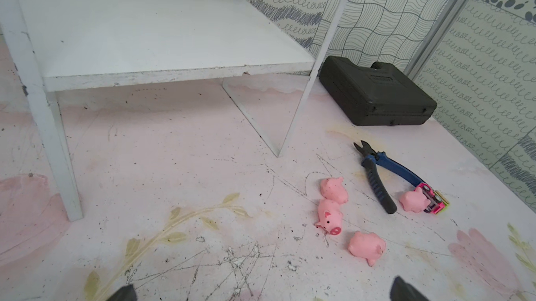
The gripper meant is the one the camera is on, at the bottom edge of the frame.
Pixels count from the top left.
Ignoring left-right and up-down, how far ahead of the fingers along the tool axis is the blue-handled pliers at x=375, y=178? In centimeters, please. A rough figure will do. ~32 centimeters
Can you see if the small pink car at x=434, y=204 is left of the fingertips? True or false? false
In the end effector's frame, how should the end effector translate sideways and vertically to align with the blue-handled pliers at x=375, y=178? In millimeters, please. right by 186 millimeters, then down by 151 millimeters
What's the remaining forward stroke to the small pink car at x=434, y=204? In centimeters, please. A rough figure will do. ~29 centimeters
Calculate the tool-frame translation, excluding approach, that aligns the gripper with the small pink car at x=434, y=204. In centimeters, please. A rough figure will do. right by 28 centimeters, then down by 18 centimeters
